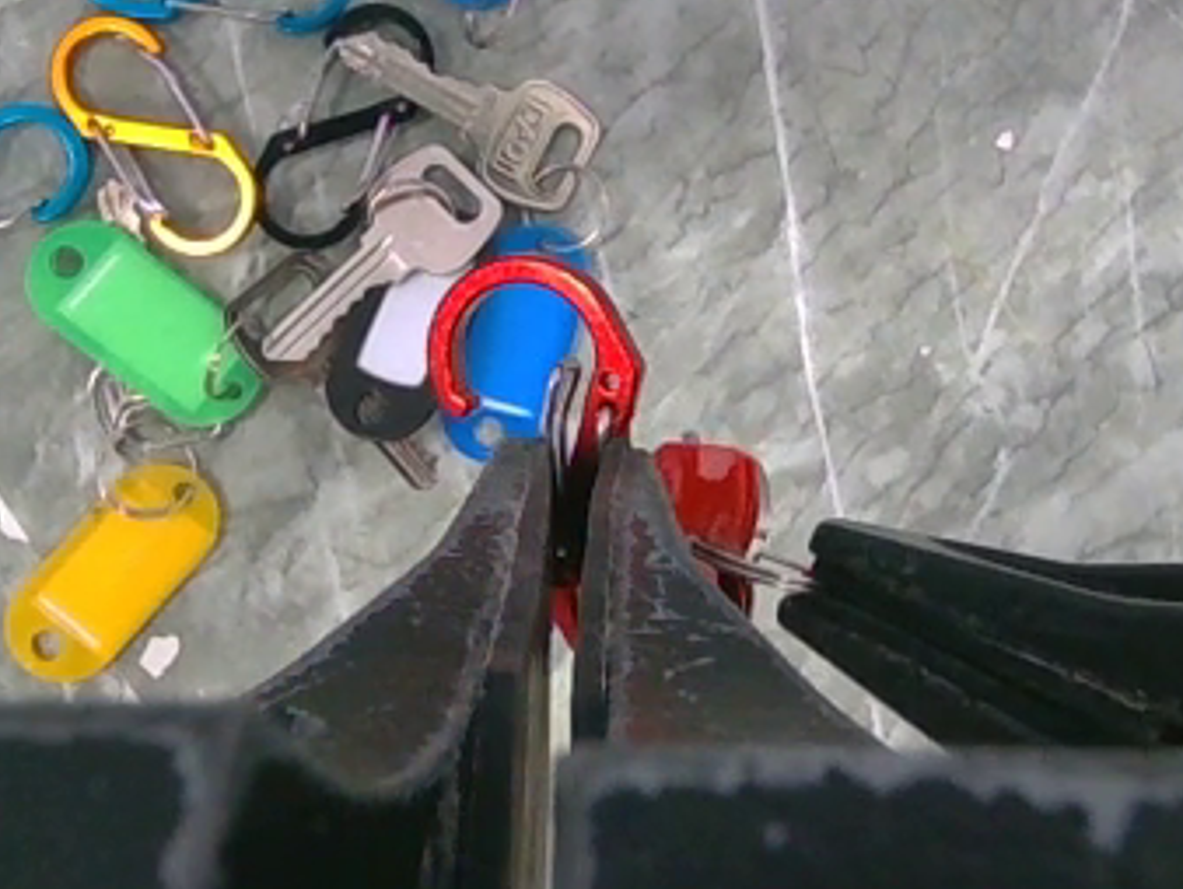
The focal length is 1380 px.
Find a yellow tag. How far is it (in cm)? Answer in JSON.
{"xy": [124, 561], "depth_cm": 26.3}
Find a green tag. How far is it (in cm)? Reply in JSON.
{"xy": [99, 288], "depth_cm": 25.9}
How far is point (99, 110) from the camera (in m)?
0.263
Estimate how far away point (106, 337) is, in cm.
25.9
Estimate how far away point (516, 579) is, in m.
0.104
